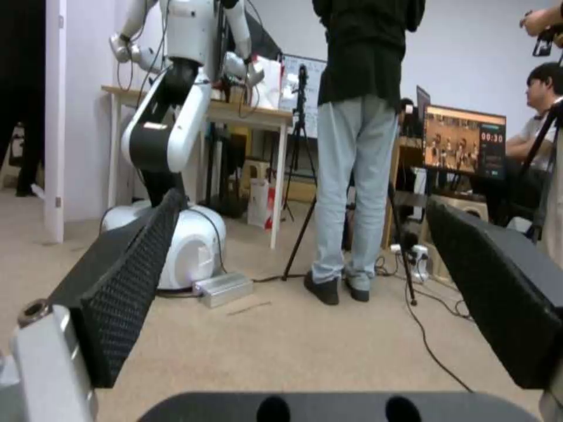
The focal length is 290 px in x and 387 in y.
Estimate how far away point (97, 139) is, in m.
1.897
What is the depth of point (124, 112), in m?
2.055
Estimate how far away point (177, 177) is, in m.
1.246
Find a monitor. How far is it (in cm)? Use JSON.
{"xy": [464, 141], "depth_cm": 185.9}
